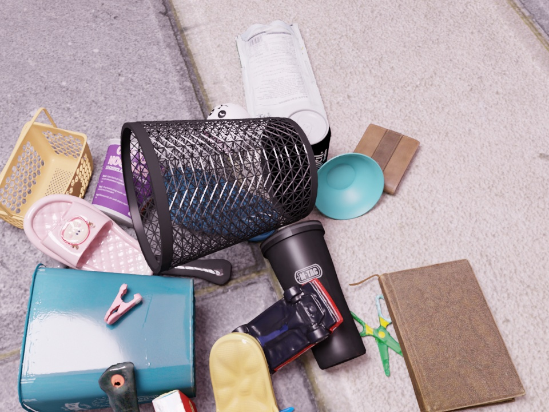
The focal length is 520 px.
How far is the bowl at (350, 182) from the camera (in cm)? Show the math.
Edges: (317, 186), (384, 186)
Real size across the view ≈ 11.2 cm
Size in pixels = 384 − 317 = 67 px
Distance from the camera = focal length × real size ÷ size in pixels = 520 × 11.2 ÷ 67 = 86.9 cm
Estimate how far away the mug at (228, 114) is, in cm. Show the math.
Edges: (229, 103), (229, 149)
Real size across the view ≈ 8.4 cm
Size in pixels = 149 − 103 = 46 px
Distance from the camera = focal length × real size ÷ size in pixels = 520 × 8.4 ÷ 46 = 95.0 cm
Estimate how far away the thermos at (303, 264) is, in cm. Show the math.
Edges: (287, 226), (339, 364)
Real size across the view ≈ 22.6 cm
Size in pixels = √((339 − 287)² + (364 − 226)²) = 147 px
Distance from the camera = focal length × real size ÷ size in pixels = 520 × 22.6 ÷ 147 = 79.9 cm
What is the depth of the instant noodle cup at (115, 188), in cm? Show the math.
Edges: (111, 138), (124, 225)
Real size across the view ≈ 15.4 cm
Size in pixels = √((124 − 111)² + (225 − 138)²) = 88 px
Distance from the camera = focal length × real size ÷ size in pixels = 520 × 15.4 ÷ 88 = 91.0 cm
